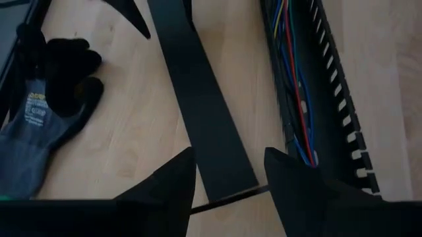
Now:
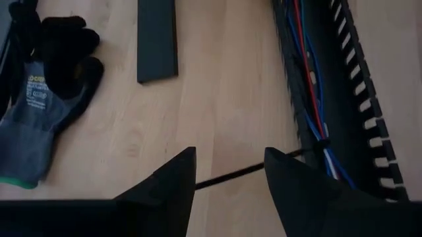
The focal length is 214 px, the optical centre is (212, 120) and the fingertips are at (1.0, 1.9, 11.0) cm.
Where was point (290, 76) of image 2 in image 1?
[282, 106]
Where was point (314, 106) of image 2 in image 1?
[304, 134]
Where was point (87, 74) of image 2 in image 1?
[87, 93]
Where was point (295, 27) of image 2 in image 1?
[287, 59]
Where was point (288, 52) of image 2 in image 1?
[281, 83]
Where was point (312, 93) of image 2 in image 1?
[303, 121]
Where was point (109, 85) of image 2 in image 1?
[108, 105]
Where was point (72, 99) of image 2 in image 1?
[70, 117]
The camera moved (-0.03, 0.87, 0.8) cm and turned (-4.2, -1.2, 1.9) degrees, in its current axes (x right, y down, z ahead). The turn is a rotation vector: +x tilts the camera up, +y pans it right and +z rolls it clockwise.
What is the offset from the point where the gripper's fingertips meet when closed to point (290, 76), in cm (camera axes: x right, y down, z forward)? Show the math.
In image 1: (282, 106)
Lens distortion: small
Corrected for the turn = (282, 106) rotated by (4.2, 1.2, -1.9) degrees = (287, 88)
Parallax in y = 88 - 76 = 12 px
Pixels from centre = 88 - 120 = -32 px
Depth = (focal length * move down - pixels from centre * move ahead) / parallax = (214 * 0.87 - (-32) * 0.8) / 12 = (186.18 - (-25.6)) / 12 = 211.78 / 12 = 17.6 cm
Right of the camera = (x - centre x) * depth / focal length = (290 - 212) * 17.6 / 214 = 6.4 cm
Down from the camera = (y - centre y) * depth / focal length = (76 - 120) * 17.6 / 214 = -3.6 cm
From the fingertips = (right, down, depth) - fingertips = (6.4, -3.6, 17.6) - (1.0, 1.9, 11.0) = (5.4, -5.5, 6.6) cm
Would closing now pinch that exact spot? no
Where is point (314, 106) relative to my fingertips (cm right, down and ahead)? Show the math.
In image 1: (304, 134)
Lens distortion: small
Corrected for the turn = (304, 134) rotated by (4.2, 1.2, -1.9) degrees = (309, 115)
Parallax in y = 115 - 106 = 9 px, too small to triangulate
Depth by eye ~ 18.5 cm
Right of the camera = (x - centre x) * depth / focal length = (314 - 212) * 18.5 / 214 = 8.8 cm
Down from the camera = (y - centre y) * depth / focal length = (106 - 120) * 18.5 / 214 = -1.2 cm
From the fingertips = (right, down, depth) - fingertips = (8.8, -1.2, 18.5) - (1.0, 1.9, 11.0) = (7.8, -3.1, 7.5) cm
Would closing now pinch that exact spot? no
